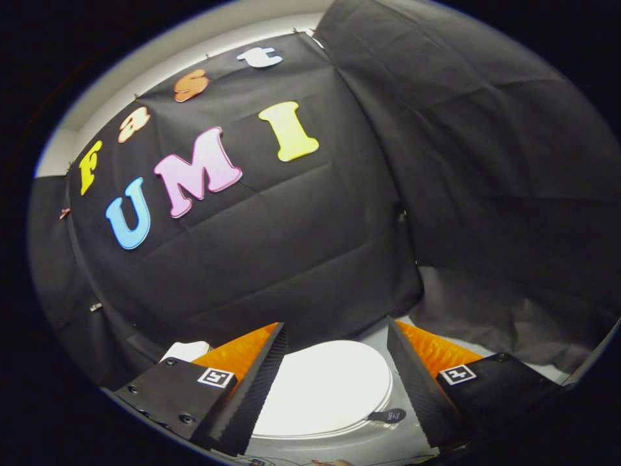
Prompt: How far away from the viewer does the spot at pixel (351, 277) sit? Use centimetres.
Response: The spot at pixel (351, 277) sits about 90.2 centimetres away.

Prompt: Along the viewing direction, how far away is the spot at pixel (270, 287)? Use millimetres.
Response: Maybe 876 millimetres.

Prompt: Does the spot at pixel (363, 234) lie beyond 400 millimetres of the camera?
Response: Yes.

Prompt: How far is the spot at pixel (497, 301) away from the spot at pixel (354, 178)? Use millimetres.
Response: Close to 801 millimetres.

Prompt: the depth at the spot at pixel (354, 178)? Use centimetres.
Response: 79.9 centimetres.

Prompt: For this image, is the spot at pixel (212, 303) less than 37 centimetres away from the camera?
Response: No.

